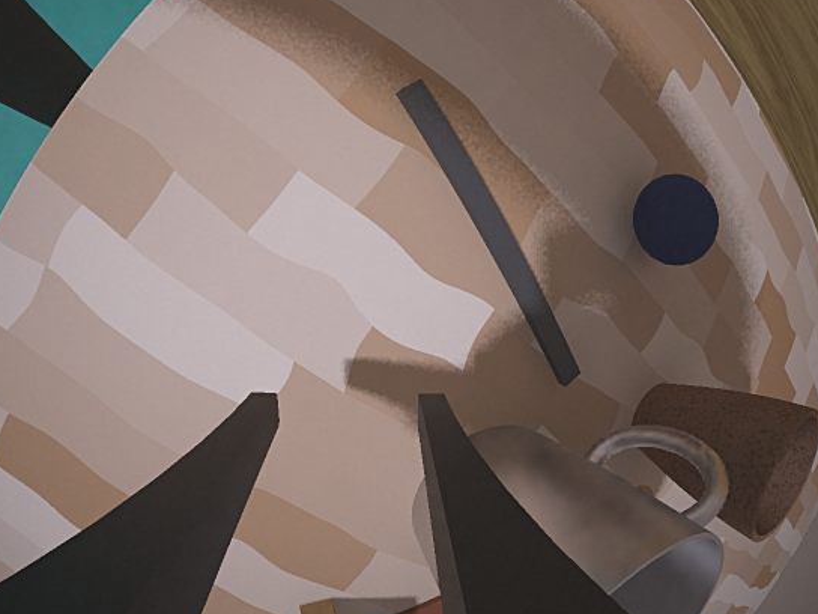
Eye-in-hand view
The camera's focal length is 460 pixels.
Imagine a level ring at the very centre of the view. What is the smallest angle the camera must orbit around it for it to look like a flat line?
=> 69°
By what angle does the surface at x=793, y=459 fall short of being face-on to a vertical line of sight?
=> 88°
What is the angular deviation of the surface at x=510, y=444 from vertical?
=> 5°
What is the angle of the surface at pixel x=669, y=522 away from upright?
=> 0°
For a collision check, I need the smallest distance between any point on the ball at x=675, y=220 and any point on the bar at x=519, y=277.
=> 0.055 metres
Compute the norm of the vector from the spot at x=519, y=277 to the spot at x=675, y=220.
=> 0.074 metres
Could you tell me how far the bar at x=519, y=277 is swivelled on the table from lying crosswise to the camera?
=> 57°
